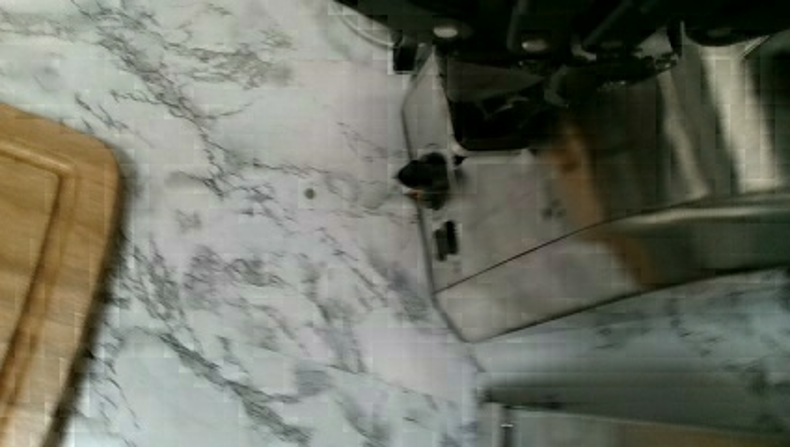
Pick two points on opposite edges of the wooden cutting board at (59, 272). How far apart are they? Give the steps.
True span: about 12.7 cm
Opposite edges: (59, 125), (59, 403)
Span in pixels = 403 - 125 = 278 px
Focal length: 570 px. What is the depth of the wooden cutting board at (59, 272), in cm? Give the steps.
Distance from the camera = focal length * true span / span in pixels = 570 * 12.7 / 278 = 26.0 cm
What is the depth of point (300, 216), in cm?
31.4
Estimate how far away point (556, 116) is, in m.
0.191
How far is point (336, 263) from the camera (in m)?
0.312
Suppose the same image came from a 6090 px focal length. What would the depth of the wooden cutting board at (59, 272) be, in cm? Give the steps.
Distance from the camera = focal length * true span / span in pixels = 6090 * 12.7 / 278 = 278.2 cm
